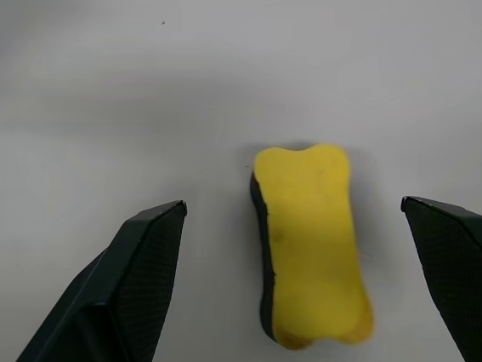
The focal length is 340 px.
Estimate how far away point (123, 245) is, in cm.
6.9
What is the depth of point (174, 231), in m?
0.093
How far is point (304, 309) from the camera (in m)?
0.107
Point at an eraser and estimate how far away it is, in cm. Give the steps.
Location: (310, 244)
Edges: (298, 150), (319, 340)
Size in pixels = √((319 - 298)² + (340 - 150)²) = 191 px
Actual size ≈ 6.6 cm
Depth = focal length · actual size / size in pixels = 340 · 6.6 / 191 = 11.7 cm
